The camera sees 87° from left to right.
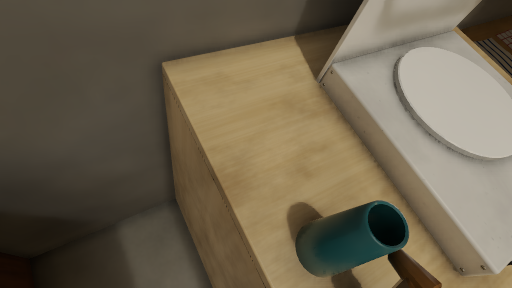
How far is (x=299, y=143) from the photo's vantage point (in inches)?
18.36

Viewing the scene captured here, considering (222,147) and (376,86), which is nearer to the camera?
(222,147)

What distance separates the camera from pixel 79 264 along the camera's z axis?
38.49 inches

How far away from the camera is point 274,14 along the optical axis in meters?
0.524

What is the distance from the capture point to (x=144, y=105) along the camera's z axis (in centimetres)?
56.5

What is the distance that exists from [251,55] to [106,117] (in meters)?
0.316

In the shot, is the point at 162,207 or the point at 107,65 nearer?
the point at 107,65

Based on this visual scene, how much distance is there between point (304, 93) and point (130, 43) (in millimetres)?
315

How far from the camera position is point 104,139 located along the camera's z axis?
596 mm

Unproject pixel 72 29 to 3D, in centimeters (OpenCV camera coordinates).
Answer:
(-24.8, -15.5, 36.5)

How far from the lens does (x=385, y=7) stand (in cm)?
42.9

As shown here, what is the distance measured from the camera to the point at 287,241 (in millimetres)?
381

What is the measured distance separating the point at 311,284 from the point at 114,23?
0.454m

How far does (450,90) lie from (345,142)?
0.228 meters

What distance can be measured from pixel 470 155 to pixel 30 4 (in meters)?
0.662

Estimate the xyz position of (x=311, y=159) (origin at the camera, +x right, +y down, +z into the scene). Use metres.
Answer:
(0.094, 0.026, 0.456)

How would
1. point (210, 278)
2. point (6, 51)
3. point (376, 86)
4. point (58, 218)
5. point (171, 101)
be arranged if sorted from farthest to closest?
point (210, 278) > point (58, 218) > point (171, 101) > point (376, 86) > point (6, 51)

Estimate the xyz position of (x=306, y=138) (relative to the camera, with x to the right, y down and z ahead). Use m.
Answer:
(0.089, -0.010, 0.475)

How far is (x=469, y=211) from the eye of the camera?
401 mm

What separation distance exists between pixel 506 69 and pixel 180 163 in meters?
1.238

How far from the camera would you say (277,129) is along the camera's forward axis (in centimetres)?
47.0

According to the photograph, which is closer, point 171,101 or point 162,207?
point 171,101

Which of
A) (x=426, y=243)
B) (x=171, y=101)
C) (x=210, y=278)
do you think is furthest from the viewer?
(x=210, y=278)
